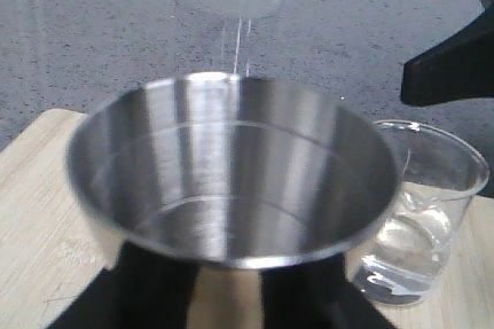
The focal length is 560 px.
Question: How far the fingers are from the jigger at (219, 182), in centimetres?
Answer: 2.2 cm

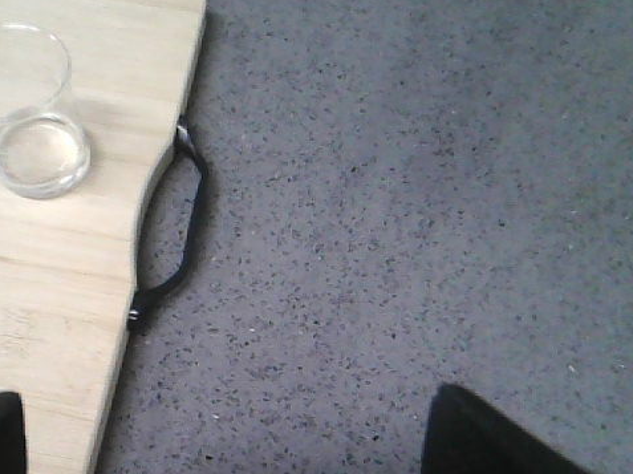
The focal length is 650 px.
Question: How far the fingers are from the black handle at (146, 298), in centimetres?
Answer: 16.9 cm

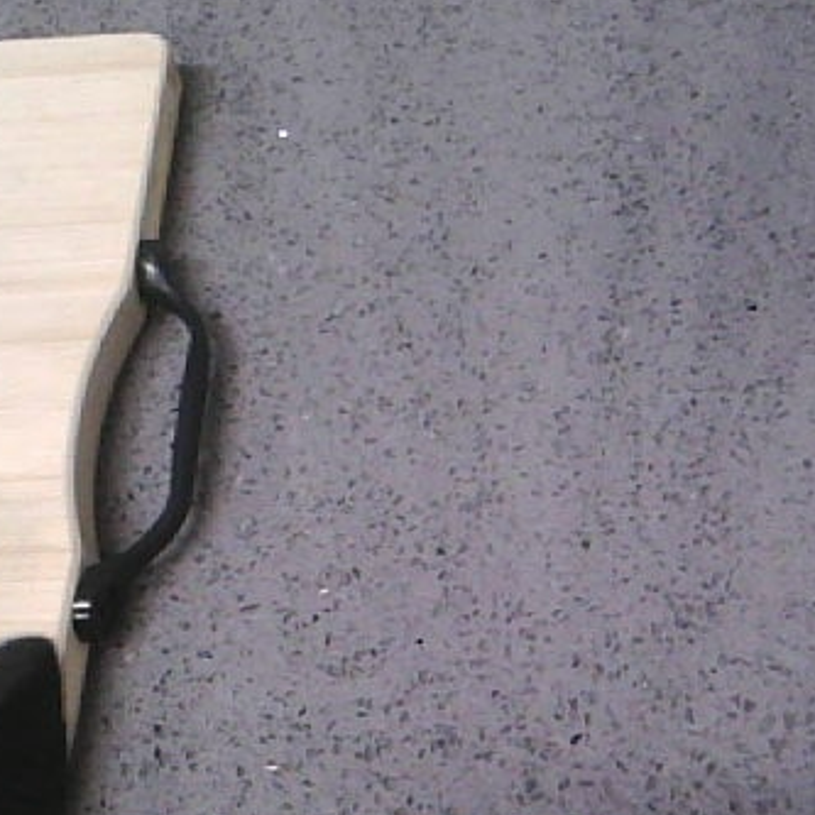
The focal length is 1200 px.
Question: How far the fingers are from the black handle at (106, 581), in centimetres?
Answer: 18.1 cm

